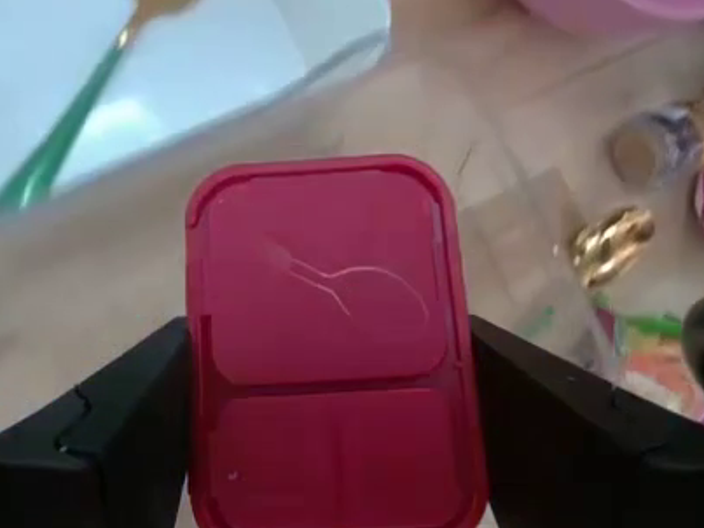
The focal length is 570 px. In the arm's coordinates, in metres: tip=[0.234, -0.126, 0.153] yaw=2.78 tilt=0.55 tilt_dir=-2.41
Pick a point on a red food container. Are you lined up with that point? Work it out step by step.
Red food container: pixel (325, 343)
Spot straight below the gripper: (332, 341)
Offset right in the picture ≈ -0.009 m
Offset up in the picture ≈ 0.000 m
Picture right, in the arm's axes = (cos(yaw), sin(yaw)) = (cos(2.78), sin(2.78)) = (-0.935, 0.354)
Picture up, in the arm's axes = (-sin(yaw), cos(yaw)) = (-0.354, -0.935)
Move = offset right × picture right + offset up × picture up = -0.009 × (-0.935, 0.354) + 0.000 × (-0.354, -0.935) = (0.008, -0.003) m
Target = tip + move = (0.234, -0.126) + (0.008, -0.003) = (0.242, -0.129) m
Distance to move = √(0.008² + (-0.003)²) = 0.009 m
Lined up (within 0.02 m)? 0.009 < 0.02, so yes
